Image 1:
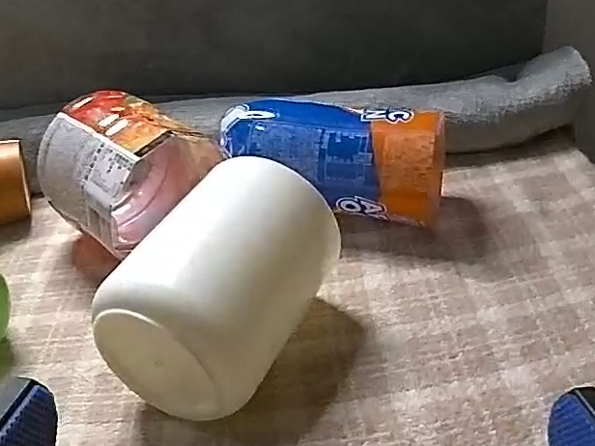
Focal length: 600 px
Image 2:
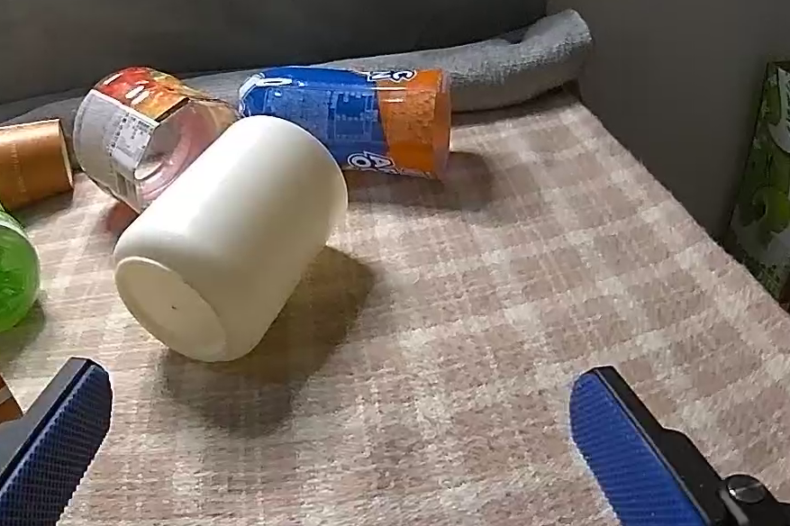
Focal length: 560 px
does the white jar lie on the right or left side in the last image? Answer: Left
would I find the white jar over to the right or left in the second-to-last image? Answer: Left
